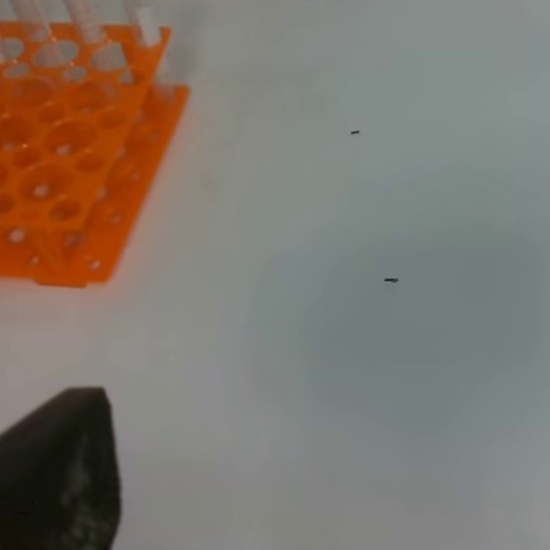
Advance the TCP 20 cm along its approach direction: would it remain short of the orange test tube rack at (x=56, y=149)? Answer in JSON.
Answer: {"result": true}
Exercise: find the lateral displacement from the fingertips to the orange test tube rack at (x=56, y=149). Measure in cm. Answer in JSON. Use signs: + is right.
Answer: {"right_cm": -19.3}
